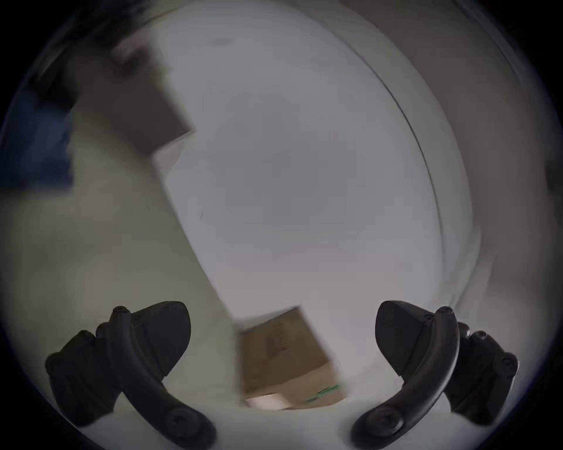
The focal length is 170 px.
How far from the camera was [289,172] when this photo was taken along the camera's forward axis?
114.7 cm

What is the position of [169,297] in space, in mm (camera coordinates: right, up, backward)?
(-440, -283, -521)

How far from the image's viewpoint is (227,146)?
1.052 m

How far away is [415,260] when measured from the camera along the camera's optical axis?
1383mm

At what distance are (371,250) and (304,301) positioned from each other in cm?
69.2

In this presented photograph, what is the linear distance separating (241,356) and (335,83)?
7.913 feet

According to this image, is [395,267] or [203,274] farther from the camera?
[395,267]

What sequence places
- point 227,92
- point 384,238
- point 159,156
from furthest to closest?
point 384,238 → point 227,92 → point 159,156

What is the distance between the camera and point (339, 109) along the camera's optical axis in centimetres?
122.3

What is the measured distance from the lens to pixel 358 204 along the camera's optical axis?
1248mm

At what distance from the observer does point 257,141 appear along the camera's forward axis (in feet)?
3.601

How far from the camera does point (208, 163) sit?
1026mm

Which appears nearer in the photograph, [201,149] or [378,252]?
[201,149]

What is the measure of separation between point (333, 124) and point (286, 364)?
68.17 inches

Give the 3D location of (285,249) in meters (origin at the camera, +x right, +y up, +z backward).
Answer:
(0.030, -0.169, -1.145)

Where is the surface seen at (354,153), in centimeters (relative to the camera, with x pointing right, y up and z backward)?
(61.7, 61.0, -124.4)

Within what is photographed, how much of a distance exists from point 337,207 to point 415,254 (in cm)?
110.7

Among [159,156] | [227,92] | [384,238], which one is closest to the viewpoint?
[159,156]

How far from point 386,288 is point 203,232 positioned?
163.2 centimetres

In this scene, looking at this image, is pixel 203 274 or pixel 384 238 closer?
pixel 203 274

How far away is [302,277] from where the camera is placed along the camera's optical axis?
46.07 inches

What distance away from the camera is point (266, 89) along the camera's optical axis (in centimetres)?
110.0

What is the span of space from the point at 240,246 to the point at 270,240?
205 millimetres
